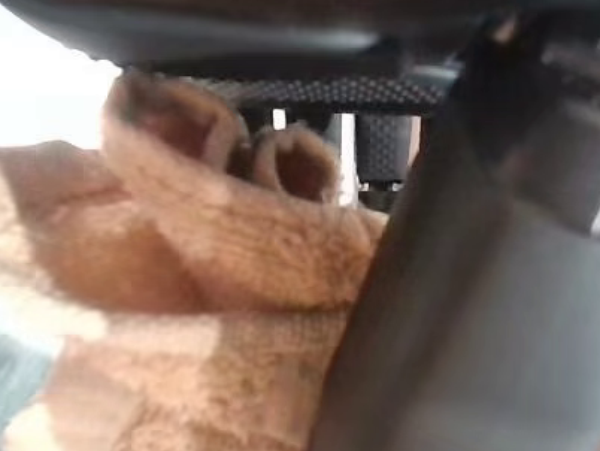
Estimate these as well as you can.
**Depth reading at the point at (185, 57), in cm? Roughly is fine. Number only.**
6

**What is the direct line distance between the point at (360, 67) and the point at (215, 359), in cm? Roughly is fine. Number only.**
5

**The point at (129, 53) is how far from the camera, in cm? Roughly is fine. Number only.**
6

**Give the 3D distance separating the point at (420, 111) and the point at (185, 57). [cm] Roughly is fine. Number only.**
4

